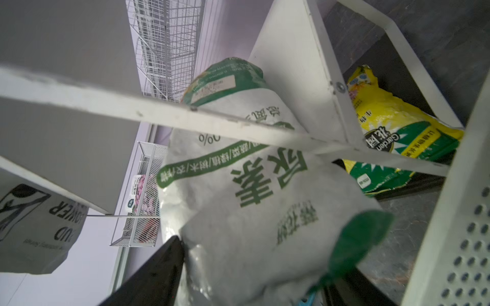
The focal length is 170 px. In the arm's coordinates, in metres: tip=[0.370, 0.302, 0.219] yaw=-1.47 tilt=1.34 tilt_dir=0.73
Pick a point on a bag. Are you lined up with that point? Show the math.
Bag: at (400, 130)
Going straight down, the gripper lands at: (446, 244)
Offset right in the picture ≈ 0.017 m (measured parallel to the ground, though from here the point appears left of the landing spot)
Offset up in the picture ≈ 0.099 m
Picture right, in the arm's axes = (cos(yaw), sin(yaw)) = (cos(-1.47), sin(-1.47)) = (0.101, -0.995)
Picture up, in the arm's axes = (-sin(yaw), cos(yaw)) = (0.995, 0.101)
Move = offset right × picture right + offset up × picture up = 0.017 × (0.101, -0.995) + 0.099 × (0.995, 0.101) = (0.100, -0.007) m
New position = tip + move = (0.370, 0.302) + (0.100, -0.007) = (0.470, 0.295) m
Length of the move = √(0.100² + (-0.007)²) = 0.100 m
Lined up (within 0.02 m)? 0.100 ≥ 0.02, so no
